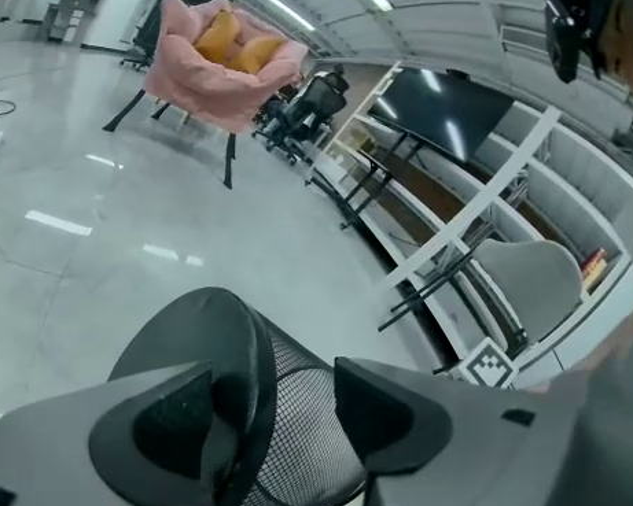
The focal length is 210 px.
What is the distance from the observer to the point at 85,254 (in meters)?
0.252

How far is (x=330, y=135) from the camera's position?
3.730 metres

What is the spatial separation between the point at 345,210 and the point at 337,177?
1.263 m

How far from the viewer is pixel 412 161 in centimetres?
228.8

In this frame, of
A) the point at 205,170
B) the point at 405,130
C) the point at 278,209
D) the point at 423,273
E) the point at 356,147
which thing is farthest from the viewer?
the point at 356,147

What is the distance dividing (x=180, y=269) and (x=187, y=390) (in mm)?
448

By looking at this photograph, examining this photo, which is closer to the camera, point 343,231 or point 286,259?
point 286,259

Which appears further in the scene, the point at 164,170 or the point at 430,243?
the point at 430,243

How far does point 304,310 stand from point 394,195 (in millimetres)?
2242

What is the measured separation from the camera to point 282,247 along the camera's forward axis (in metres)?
0.825

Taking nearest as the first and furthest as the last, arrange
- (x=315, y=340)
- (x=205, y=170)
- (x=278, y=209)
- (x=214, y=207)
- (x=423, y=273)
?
(x=315, y=340) → (x=214, y=207) → (x=205, y=170) → (x=278, y=209) → (x=423, y=273)

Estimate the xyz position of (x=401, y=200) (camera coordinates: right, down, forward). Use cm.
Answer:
(100.7, -60.9, 238.7)

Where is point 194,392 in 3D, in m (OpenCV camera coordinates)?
(-0.043, 0.052, 0.058)

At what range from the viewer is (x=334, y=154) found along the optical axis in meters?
3.445

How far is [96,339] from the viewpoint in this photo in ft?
0.643

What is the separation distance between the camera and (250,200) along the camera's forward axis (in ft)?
3.046

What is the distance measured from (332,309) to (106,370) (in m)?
0.694

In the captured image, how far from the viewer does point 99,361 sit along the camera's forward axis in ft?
0.595

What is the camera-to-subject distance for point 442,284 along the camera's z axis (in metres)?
0.859

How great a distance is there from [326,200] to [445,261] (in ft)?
4.176

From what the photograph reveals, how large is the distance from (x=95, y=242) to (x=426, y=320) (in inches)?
78.50

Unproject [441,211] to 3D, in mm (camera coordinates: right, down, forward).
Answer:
(1288, -423, 2020)

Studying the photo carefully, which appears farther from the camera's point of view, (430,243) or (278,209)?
(430,243)
